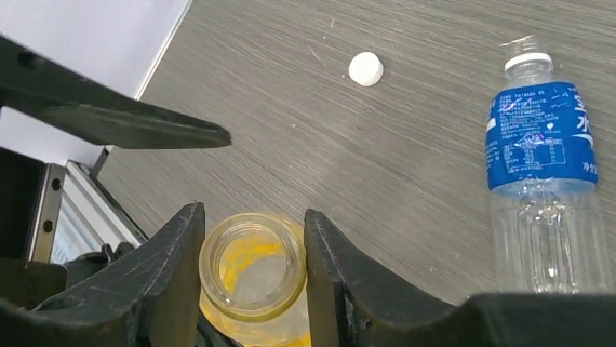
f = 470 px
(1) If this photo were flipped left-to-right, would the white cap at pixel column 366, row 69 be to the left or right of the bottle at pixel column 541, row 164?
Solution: right
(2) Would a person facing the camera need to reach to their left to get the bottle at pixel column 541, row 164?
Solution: yes
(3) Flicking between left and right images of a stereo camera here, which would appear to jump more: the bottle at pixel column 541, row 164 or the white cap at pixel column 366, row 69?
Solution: the bottle
